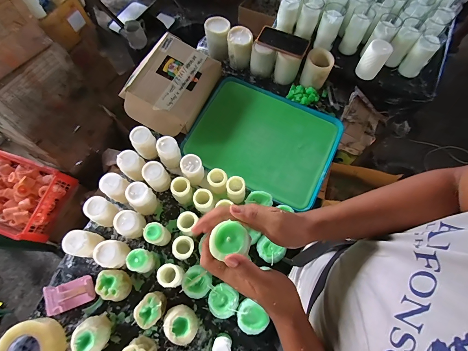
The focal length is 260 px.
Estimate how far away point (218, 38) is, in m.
0.869
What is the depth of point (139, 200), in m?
0.679
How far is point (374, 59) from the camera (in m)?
0.795
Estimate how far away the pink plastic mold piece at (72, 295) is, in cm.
63.4
